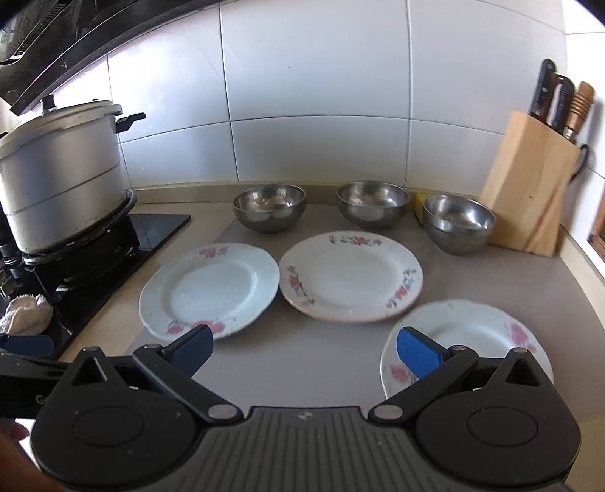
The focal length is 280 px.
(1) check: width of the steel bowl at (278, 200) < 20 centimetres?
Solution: yes
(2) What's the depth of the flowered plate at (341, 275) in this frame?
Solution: ~32.8 centimetres
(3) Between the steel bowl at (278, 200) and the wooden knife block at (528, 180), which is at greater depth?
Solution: the steel bowl
